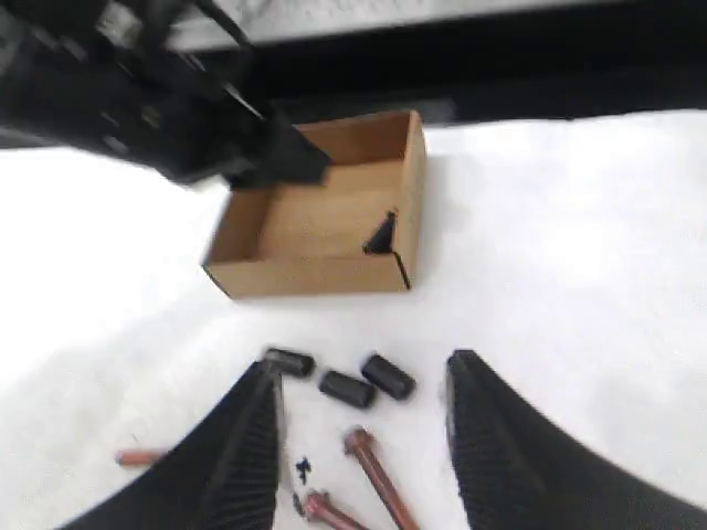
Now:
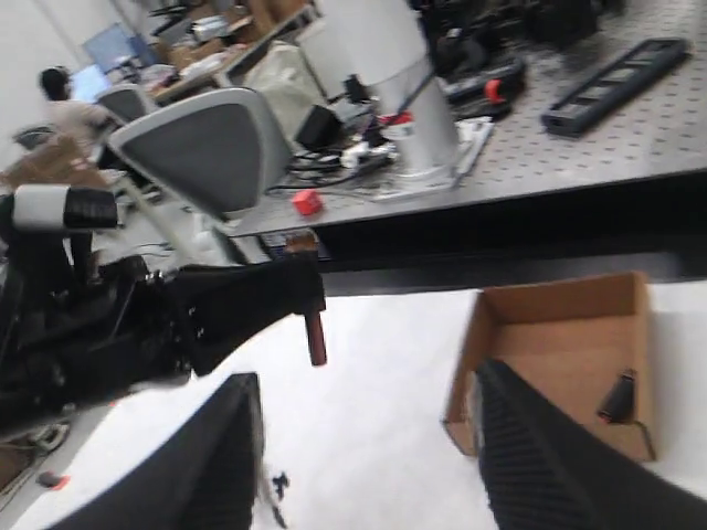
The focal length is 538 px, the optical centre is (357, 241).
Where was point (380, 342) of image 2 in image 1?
[156, 194]
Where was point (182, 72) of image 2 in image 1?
out of view
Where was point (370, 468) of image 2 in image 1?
[130, 321]
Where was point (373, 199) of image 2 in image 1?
hidden
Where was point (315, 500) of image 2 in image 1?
[64, 359]
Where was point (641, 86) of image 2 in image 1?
out of view
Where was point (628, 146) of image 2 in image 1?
out of view
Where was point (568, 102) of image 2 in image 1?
out of view
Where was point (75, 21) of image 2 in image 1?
out of view
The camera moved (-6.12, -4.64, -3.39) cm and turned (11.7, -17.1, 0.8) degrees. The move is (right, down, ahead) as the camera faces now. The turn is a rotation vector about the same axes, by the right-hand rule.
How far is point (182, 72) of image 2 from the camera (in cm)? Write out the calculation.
Same point in image 1: out of view, so can't triangulate
Depth by eye ≈ 360.3 cm
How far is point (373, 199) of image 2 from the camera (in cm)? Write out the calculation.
Same point in image 1: hidden, so can't triangulate
Depth by eye ≈ 79.4 cm
